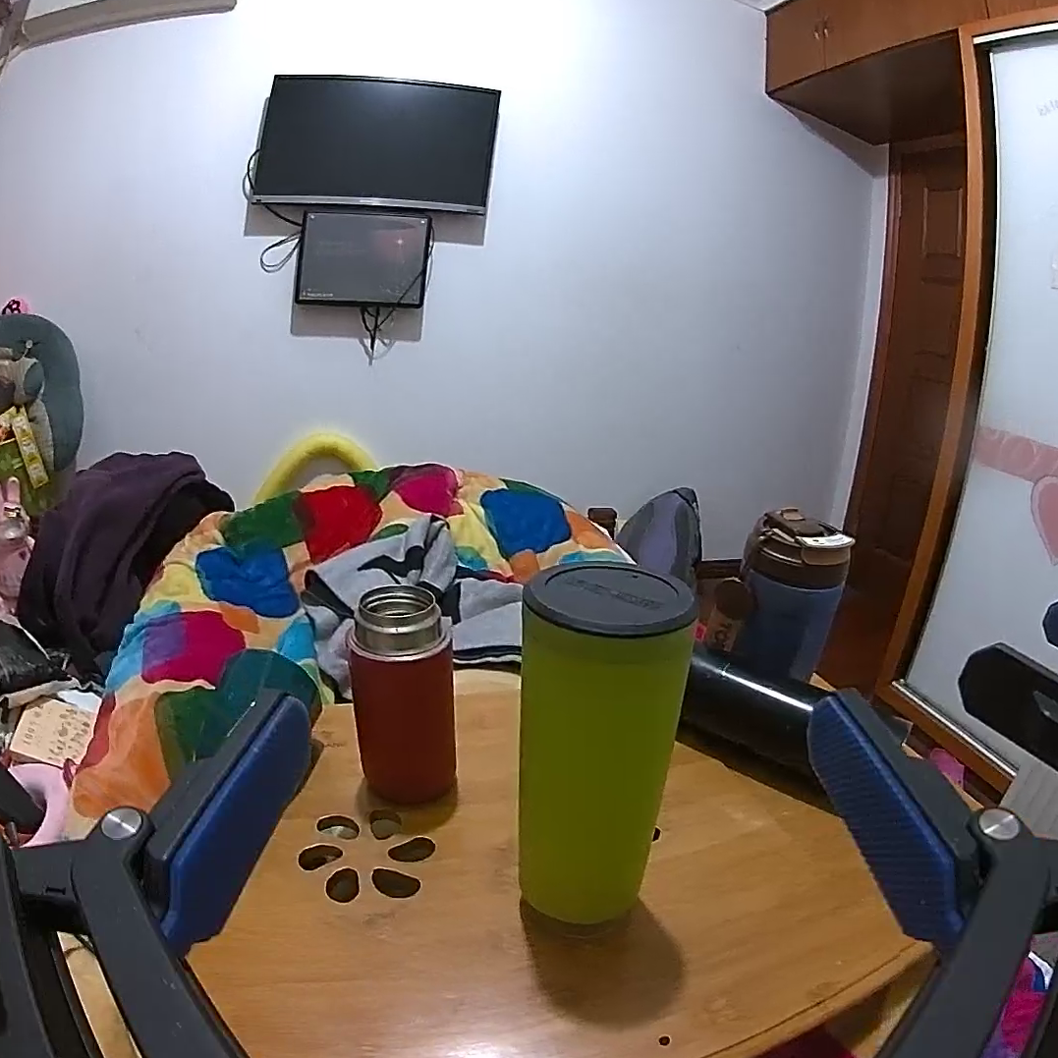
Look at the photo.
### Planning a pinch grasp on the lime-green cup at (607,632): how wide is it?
I'd put it at 5.9 cm.

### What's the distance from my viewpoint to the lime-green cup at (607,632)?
The lime-green cup at (607,632) sits about 19.7 cm away.

